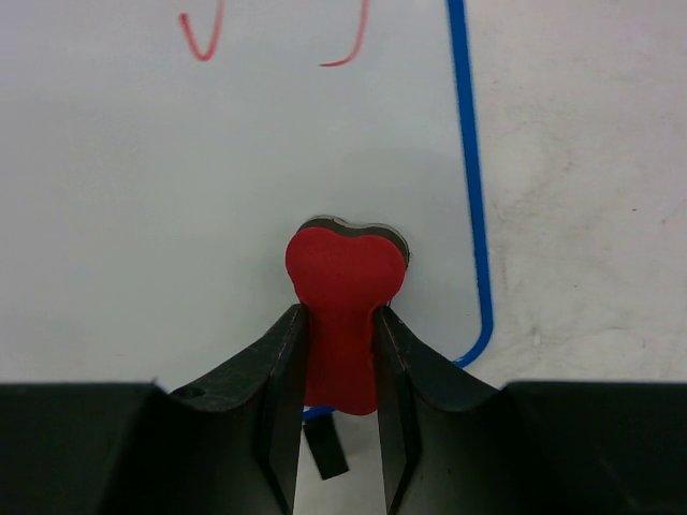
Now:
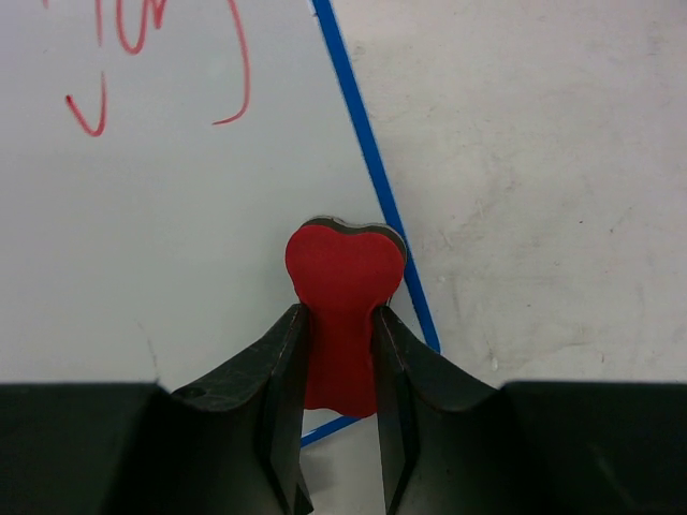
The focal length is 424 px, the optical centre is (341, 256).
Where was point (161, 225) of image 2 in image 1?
[253, 155]
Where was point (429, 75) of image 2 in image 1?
[495, 48]
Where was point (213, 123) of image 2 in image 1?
[321, 54]
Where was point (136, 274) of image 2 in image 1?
[221, 202]
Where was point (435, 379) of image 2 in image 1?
on the gripper
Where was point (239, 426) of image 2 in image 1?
on the gripper
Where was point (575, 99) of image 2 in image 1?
[640, 87]
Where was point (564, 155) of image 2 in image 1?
[623, 141]
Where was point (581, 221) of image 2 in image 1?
[634, 209]
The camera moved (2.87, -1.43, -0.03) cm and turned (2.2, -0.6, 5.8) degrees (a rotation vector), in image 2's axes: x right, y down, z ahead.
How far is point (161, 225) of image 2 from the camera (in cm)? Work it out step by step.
In image 1: (253, 155)
Lens distortion: small
With the camera's turn undone = (253, 155) rotated by (-2.2, 0.6, -5.8) degrees = (249, 181)
Disparity in x = 249 - 161 = 88 px
Pixels from centre = 249 - 341 = -92 px
Depth = (focal length × move right - pixels from centre × move ahead) / disparity = (424 × 2.87 - (-92) × (-0.03)) / 88 = (1216.88 - 2.76) / 88 = 1214.12 / 88 = 13.8 cm
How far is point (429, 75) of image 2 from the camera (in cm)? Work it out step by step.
In image 1: (495, 48)
Lens distortion: small
With the camera's turn undone = (495, 48) rotated by (-2.2, 0.6, -5.8) degrees = (476, 53)
Disparity in x = 476 - 429 = 47 px
Pixels from centre = 476 - 341 = 135 px
Depth = (focal length × move right - pixels from centre × move ahead) / disparity = (424 × 2.87 - 135 × (-0.03)) / 47 = (1216.88 - (-4.05)) / 47 = 1220.93 / 47 = 26.0 cm
